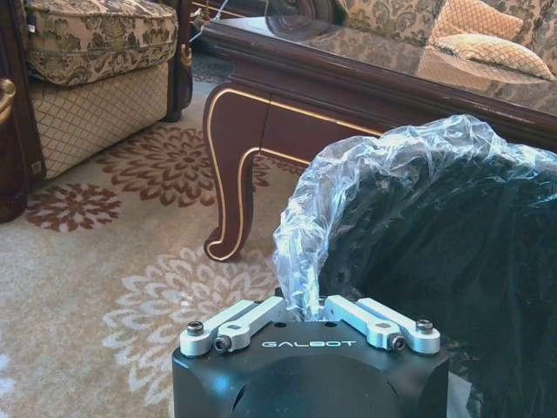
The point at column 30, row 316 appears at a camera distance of 0.618 meters.
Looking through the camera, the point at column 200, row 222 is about 0.950 meters away.
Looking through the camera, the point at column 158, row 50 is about 1.050 meters away.
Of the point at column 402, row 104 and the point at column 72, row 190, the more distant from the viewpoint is the point at column 72, row 190.
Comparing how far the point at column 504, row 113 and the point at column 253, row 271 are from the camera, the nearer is the point at column 504, row 113.
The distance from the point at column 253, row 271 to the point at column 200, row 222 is 0.223 meters.
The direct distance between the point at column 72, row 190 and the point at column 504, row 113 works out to 1.011 meters.
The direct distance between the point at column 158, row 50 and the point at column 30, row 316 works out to 0.819 meters.
